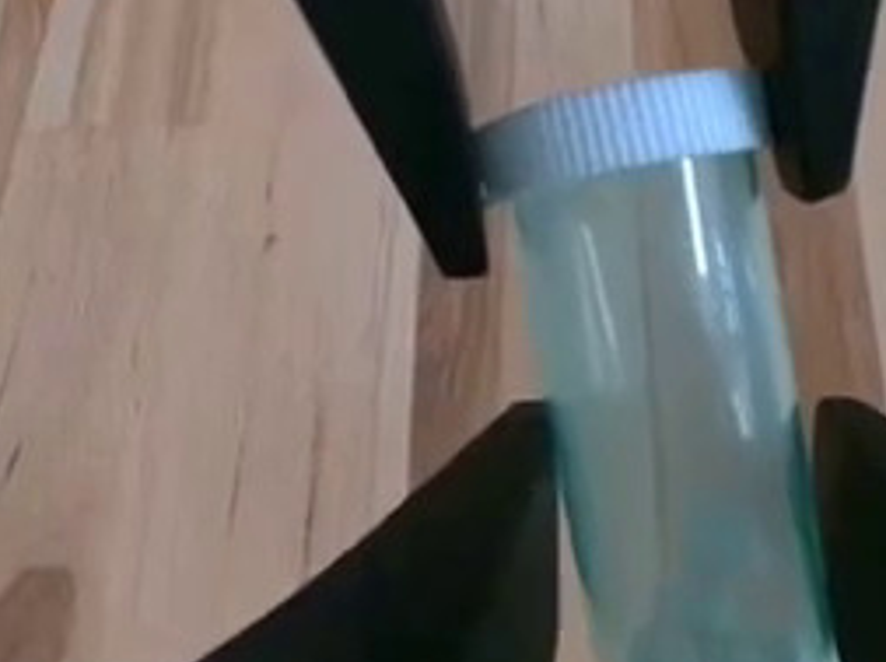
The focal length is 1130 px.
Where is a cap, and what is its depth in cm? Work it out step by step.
Pixel: (625, 138)
Endpoints: (481, 158), (759, 102)
Apparent size = sqrt((759 - 481)**2 + (158 - 102)**2) = 284 px
Actual size ~ 2.5 cm
Depth = focal length * actual size / apparent size = 1130 * 2.5 / 284 = 9.9 cm
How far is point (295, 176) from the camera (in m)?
0.228
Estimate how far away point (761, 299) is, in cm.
9.8
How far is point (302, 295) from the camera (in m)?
0.216
